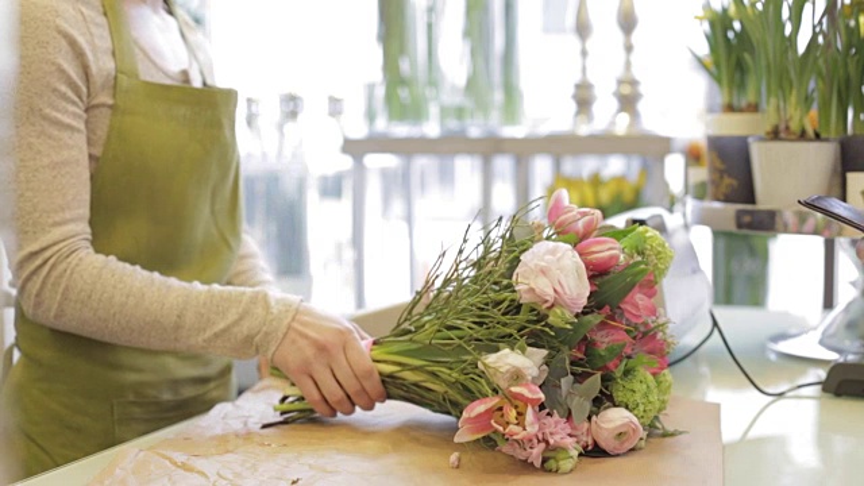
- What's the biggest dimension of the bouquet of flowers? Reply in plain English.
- I'd put the bouquet of flowers at 42 cm.
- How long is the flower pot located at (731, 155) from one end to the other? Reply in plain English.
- Roughly 12 cm.
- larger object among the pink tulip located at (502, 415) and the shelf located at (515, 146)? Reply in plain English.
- my pick is the shelf
